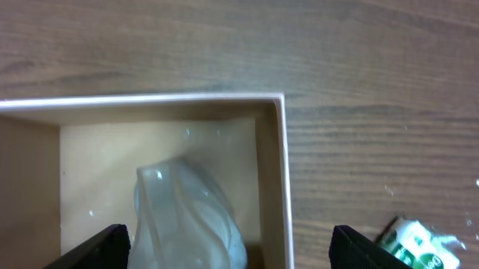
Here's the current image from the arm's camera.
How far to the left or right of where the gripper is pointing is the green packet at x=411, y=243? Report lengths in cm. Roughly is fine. That's 16 cm to the right.
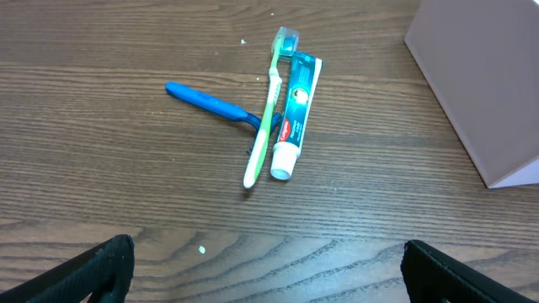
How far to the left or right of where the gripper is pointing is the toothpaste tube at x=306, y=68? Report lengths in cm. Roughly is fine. That's 3 cm to the right.
